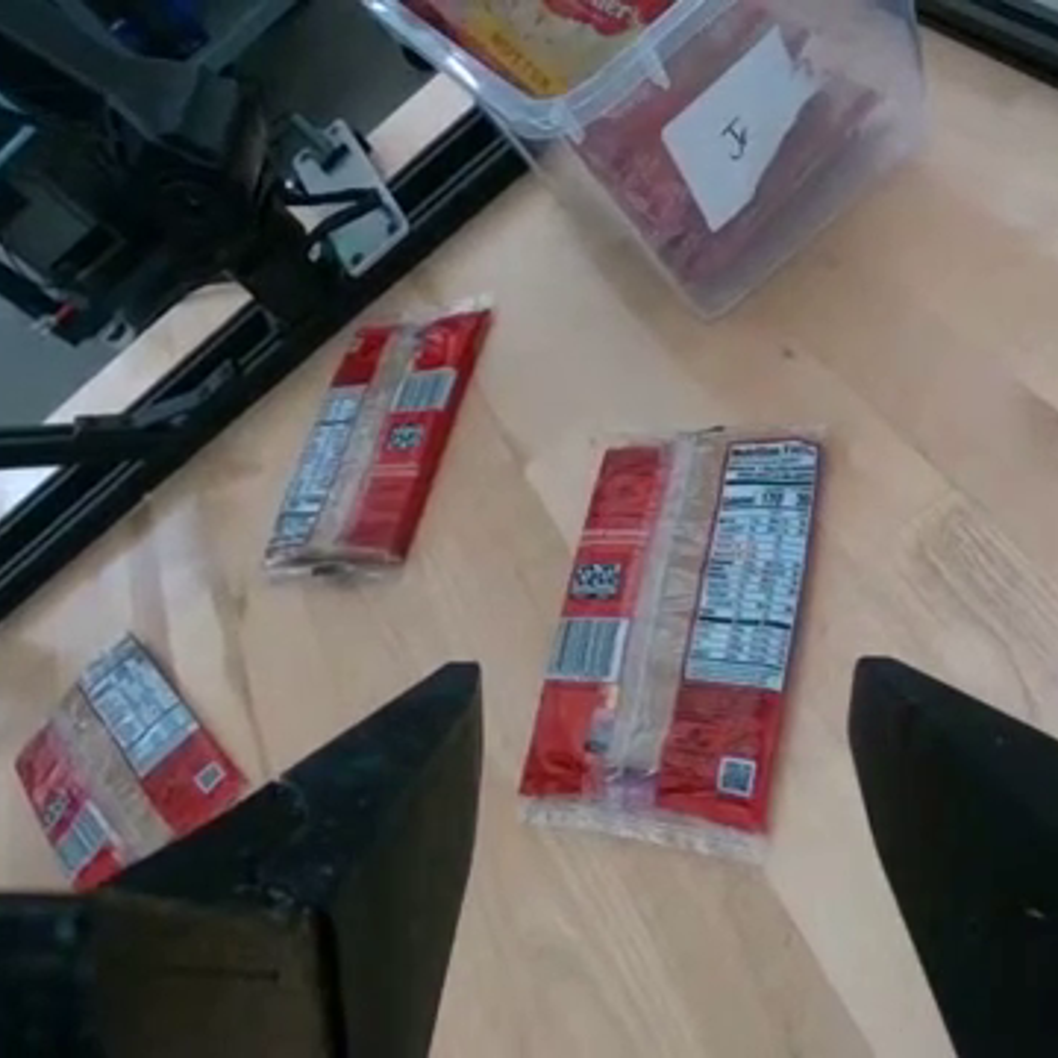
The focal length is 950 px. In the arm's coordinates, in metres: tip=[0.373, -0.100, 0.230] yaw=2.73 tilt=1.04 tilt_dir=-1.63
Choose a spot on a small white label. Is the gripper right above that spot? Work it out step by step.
Small white label: at (727, 133)
Spot straight below the gripper: (1011, 981)
Error right in the image ≈ -0.020 m
Error up in the image ≈ 0.302 m
Image right, in the arm's axes = (cos(yaw), sin(yaw)) = (cos(2.73), sin(2.73)) = (-0.916, 0.400)
Image up, in the arm's axes = (-sin(yaw), cos(yaw)) = (-0.400, -0.916)
Move = error right * image right + error up * image up = -0.020 * (-0.916, 0.400) + 0.302 * (-0.400, -0.916) = (-0.102, -0.285) m
Target = tip + move = (0.373, -0.100) + (-0.102, -0.285) = (0.271, -0.385) m
Length of the move = sqrt((-0.102)^2 + (-0.285)^2) = 0.303 m
Lined up (within 0.02 m)? 0.303 >= 0.02, so no
